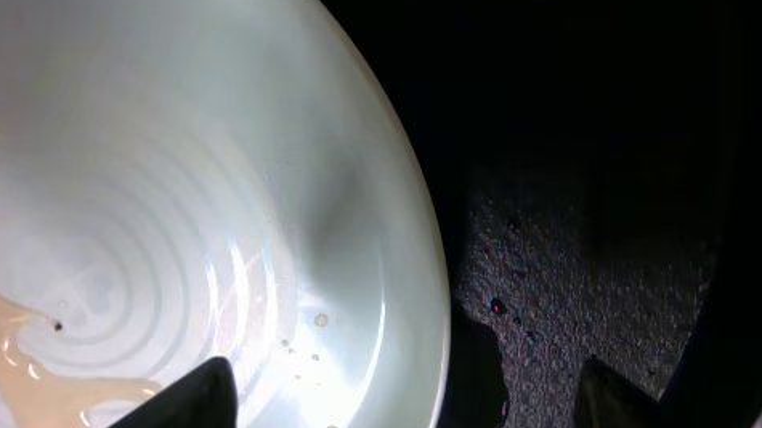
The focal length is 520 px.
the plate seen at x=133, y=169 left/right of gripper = left
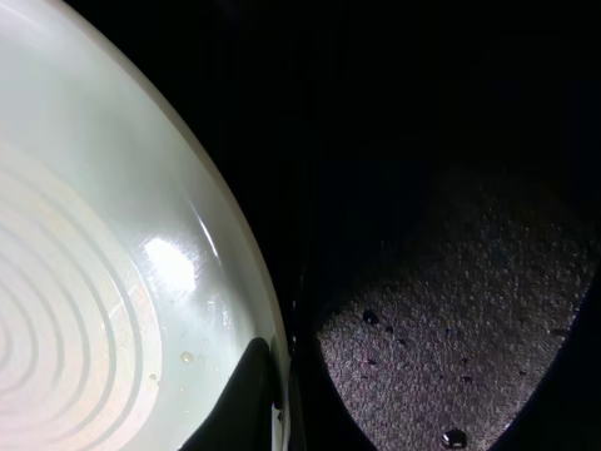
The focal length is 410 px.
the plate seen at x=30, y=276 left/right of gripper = left
